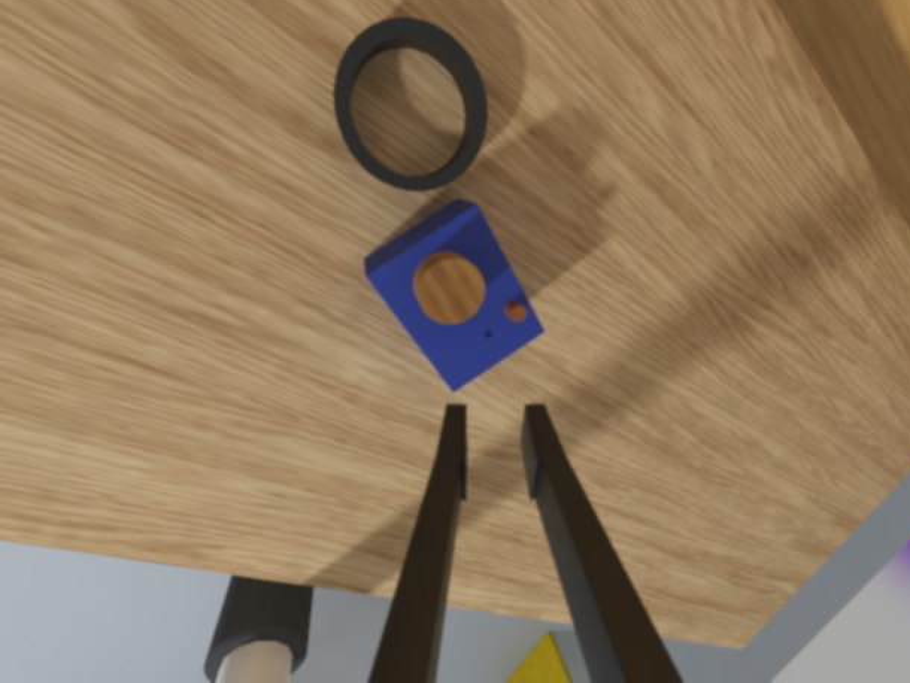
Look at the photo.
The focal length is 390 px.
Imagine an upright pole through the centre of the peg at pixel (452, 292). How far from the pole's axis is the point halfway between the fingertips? 1.6 cm
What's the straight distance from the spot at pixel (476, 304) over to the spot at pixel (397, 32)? 16.3 cm
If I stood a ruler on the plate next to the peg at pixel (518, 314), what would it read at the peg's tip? 1.2 cm
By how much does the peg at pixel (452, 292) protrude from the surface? 2.2 cm
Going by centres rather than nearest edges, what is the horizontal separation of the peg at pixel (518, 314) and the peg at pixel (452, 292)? 5.3 cm
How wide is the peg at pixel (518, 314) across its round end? 1.2 cm
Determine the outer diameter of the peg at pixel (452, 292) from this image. 4.1 cm
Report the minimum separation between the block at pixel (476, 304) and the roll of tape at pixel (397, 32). 1.5 cm
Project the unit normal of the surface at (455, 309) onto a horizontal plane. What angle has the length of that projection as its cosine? 90 degrees
